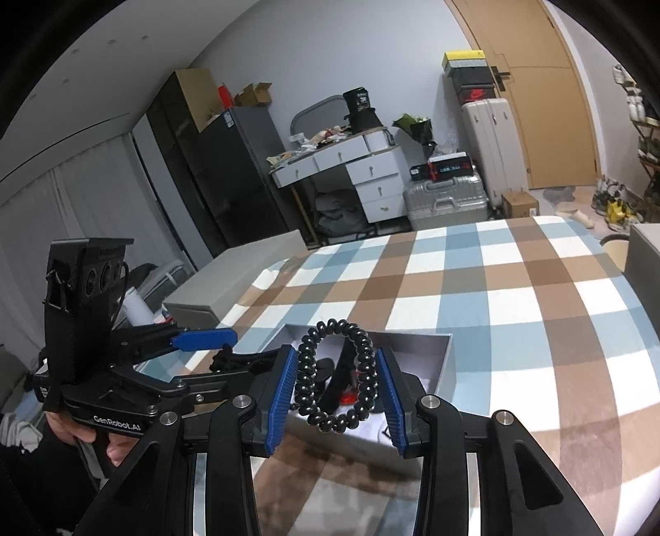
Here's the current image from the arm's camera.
farther from viewpoint the surface at [234, 125] vs the surface at [271, 331] ... the surface at [234, 125]
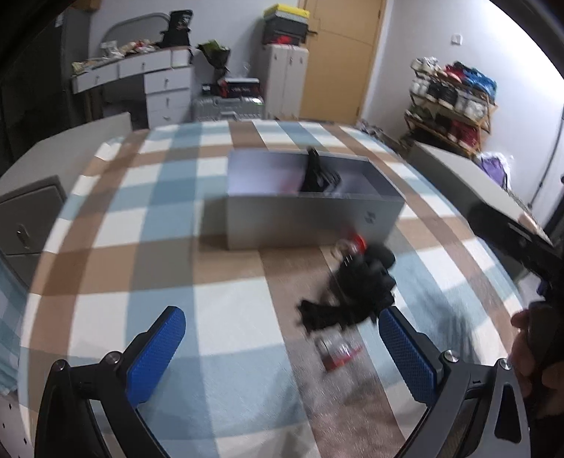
farther from viewpoint the surface at [317, 211] vs the surface at [418, 210] ... the surface at [418, 210]
